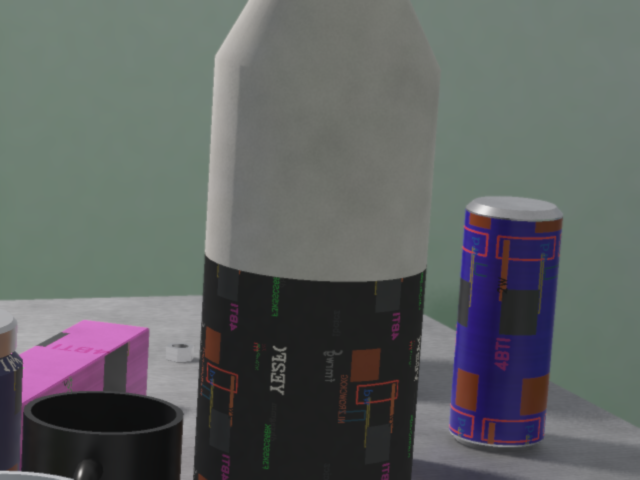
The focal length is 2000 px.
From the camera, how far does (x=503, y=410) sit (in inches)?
42.61

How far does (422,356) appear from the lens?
1.295 m

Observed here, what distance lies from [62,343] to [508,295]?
24.4cm

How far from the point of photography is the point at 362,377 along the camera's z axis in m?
0.761

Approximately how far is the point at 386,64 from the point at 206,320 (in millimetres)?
125

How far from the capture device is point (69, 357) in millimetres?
1061

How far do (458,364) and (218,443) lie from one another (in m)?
0.339

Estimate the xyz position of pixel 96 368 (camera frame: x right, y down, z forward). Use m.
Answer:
(-0.119, 0.068, 1.062)

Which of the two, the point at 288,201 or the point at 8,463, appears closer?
the point at 288,201

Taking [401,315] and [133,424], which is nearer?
[401,315]

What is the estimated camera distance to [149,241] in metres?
3.638

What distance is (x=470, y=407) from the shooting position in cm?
108.9

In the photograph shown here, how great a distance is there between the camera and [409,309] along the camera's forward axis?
77.2cm

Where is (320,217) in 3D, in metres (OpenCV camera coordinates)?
(0.000, -0.008, 0.745)

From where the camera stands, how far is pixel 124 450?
0.806 meters

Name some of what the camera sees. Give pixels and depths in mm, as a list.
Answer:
- can (505, 323): 1074 mm

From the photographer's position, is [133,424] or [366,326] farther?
[133,424]
